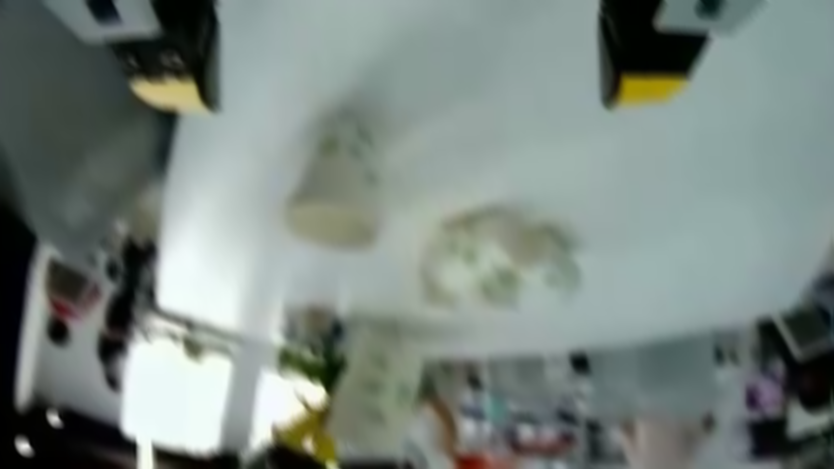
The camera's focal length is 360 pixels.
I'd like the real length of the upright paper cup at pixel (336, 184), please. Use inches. 4.0 inches
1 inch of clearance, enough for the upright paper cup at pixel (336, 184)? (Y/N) N
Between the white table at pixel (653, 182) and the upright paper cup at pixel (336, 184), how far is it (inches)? 11.0 inches
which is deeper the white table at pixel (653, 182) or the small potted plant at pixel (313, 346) the small potted plant
